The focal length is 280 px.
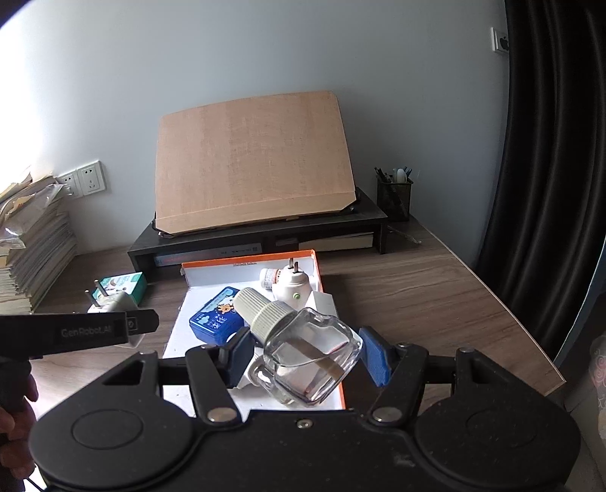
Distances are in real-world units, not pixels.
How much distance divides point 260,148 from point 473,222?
0.679 meters

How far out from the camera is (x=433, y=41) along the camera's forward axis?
48.7cm

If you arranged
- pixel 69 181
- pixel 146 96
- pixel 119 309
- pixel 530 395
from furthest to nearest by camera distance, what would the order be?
pixel 69 181 → pixel 146 96 → pixel 119 309 → pixel 530 395

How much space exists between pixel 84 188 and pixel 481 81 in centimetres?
113.1

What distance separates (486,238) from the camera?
0.754 m

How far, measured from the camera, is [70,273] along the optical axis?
567mm

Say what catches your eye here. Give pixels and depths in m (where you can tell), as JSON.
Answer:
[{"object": "black desk riser", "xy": [258, 231], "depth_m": 0.476}, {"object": "pen holder", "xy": [394, 197], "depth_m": 0.618}, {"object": "clear glass bottle", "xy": [314, 356]}, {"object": "blue tin", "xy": [218, 322], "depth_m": 0.349}, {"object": "ribbed cream cap", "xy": [262, 312], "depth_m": 0.135}]

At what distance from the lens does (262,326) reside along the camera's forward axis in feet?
0.426

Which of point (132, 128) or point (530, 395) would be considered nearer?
point (530, 395)

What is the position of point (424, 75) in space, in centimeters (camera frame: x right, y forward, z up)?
(29.8, 54.1, 47.1)

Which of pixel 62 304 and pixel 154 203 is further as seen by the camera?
pixel 154 203

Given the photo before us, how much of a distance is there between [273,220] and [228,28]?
46.0cm

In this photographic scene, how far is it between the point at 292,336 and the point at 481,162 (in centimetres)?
83.0

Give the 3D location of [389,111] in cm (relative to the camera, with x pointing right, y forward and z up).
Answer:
(20.4, 58.7, 37.0)

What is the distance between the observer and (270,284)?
434 millimetres

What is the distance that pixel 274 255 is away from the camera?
0.459 meters

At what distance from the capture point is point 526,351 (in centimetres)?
28.8

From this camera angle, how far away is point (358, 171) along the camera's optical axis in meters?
0.660
